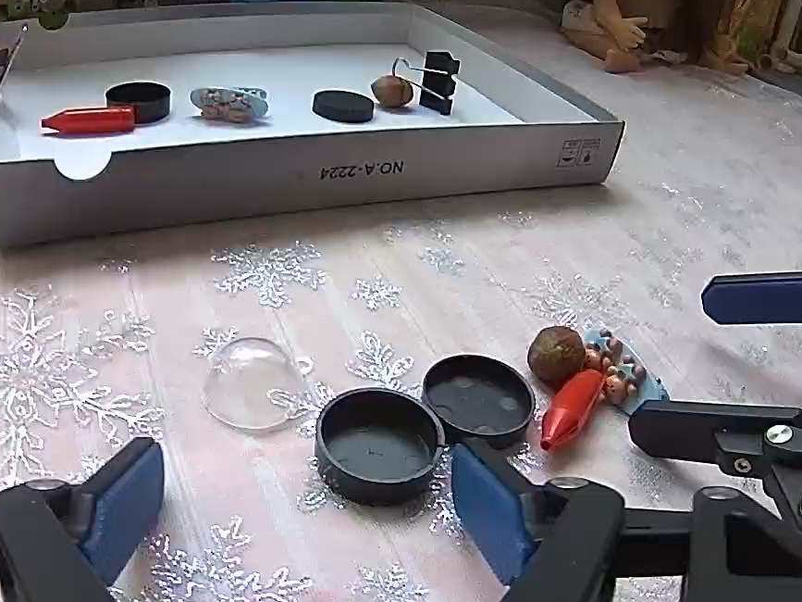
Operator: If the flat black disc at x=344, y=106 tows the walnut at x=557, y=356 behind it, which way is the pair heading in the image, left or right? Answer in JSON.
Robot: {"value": "left"}
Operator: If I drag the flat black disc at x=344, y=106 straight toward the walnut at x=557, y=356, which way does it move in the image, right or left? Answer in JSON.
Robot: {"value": "right"}
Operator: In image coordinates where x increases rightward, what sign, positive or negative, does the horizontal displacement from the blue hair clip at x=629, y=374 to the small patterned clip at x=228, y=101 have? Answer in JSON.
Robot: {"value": "negative"}
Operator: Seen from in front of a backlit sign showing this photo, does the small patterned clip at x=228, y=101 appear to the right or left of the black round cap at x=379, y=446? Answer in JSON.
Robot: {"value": "left"}
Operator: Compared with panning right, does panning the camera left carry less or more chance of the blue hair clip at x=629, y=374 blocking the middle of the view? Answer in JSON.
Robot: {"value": "less"}
